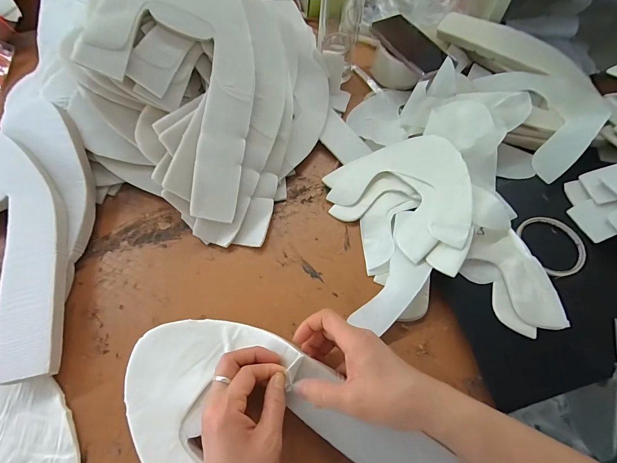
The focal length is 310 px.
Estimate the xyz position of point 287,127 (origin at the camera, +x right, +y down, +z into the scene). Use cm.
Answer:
(-3.0, -14.8, 45.6)

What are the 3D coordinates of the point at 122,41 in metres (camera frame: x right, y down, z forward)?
(-0.217, -0.221, 0.373)

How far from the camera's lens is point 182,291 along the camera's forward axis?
39.3 cm

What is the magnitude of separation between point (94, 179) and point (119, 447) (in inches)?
13.30

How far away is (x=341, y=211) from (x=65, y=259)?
1.166 ft

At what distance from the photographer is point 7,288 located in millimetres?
350

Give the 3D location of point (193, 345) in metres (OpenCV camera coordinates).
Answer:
(-0.126, 0.125, 0.339)

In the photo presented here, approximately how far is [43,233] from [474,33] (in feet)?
2.40

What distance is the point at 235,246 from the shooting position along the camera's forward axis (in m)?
0.43

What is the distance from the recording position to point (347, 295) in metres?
0.40

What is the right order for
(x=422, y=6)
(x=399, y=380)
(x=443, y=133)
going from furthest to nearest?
(x=422, y=6) → (x=443, y=133) → (x=399, y=380)

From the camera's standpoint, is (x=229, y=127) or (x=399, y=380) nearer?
(x=399, y=380)

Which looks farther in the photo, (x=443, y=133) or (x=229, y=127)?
(x=443, y=133)

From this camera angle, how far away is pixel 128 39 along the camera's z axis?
376 mm

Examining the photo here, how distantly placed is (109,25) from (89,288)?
31.4 centimetres

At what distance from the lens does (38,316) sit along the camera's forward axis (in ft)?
1.10

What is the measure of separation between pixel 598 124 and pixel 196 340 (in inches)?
23.38

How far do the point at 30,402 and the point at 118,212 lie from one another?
242mm

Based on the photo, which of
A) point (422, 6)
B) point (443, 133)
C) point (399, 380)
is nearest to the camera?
point (399, 380)

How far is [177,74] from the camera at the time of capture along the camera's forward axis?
40.8 centimetres

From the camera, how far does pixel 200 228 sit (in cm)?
41.6

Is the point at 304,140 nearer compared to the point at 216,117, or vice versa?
the point at 216,117

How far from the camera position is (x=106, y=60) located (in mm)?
368
